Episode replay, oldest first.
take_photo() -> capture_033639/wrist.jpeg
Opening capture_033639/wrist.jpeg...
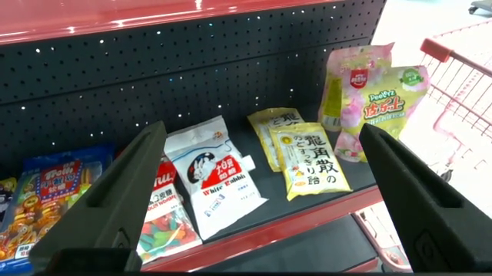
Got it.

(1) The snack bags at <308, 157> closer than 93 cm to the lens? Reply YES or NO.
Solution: YES
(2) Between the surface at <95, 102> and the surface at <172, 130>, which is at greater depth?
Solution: the surface at <172, 130>
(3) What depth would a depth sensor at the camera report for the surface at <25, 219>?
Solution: Estimated at 43.0 cm.
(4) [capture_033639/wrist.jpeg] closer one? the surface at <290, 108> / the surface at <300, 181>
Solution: The surface at <300, 181> is closer to the camera.
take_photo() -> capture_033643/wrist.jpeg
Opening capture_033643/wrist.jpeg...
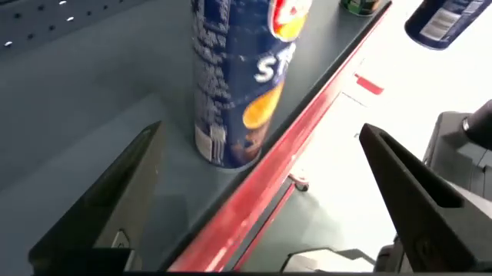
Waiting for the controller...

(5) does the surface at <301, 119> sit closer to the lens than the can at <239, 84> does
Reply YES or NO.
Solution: NO
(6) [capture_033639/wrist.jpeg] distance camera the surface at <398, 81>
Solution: It's about 47.5 cm away.
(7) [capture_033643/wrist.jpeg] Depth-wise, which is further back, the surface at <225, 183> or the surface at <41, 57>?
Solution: I'd go with the surface at <41, 57>.
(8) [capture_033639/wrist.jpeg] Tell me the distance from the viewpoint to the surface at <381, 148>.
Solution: Estimated at 11.0 cm.
